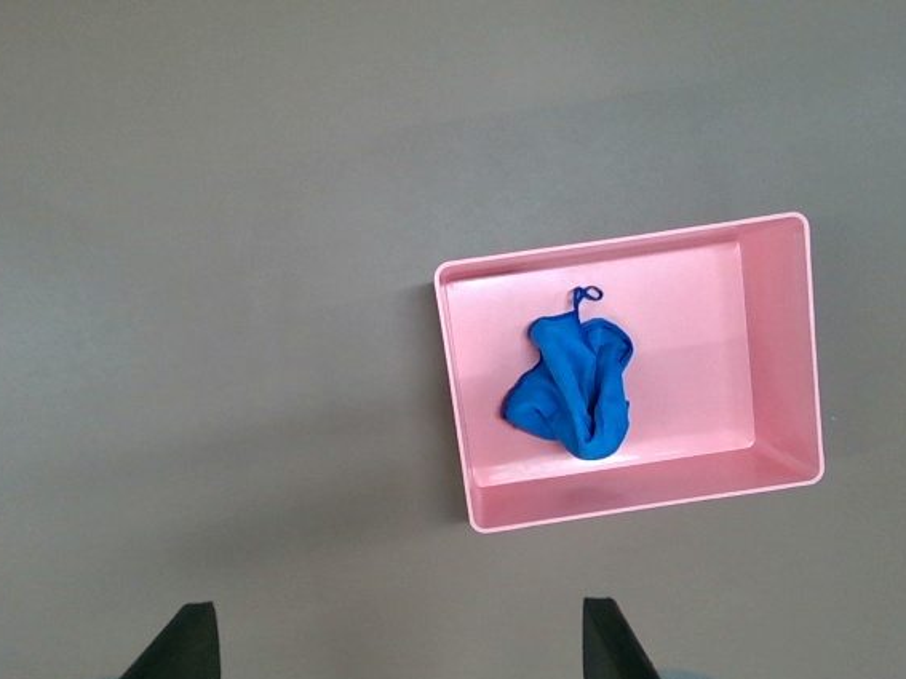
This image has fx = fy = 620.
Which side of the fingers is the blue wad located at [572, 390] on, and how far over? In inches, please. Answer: It comes to 5 in to the right.
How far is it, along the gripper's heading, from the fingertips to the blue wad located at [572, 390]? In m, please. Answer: About 0.41 m along the axis.
